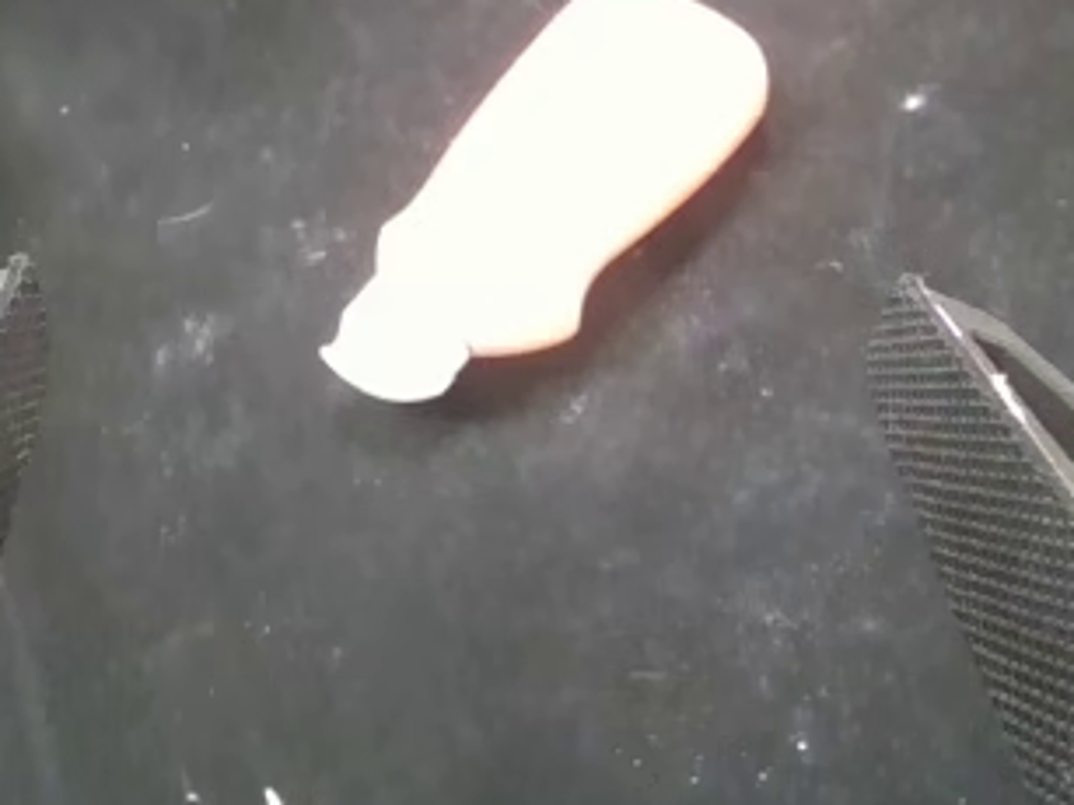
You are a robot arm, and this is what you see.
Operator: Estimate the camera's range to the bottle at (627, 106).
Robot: 26.0cm
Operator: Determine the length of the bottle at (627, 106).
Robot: 11.8cm
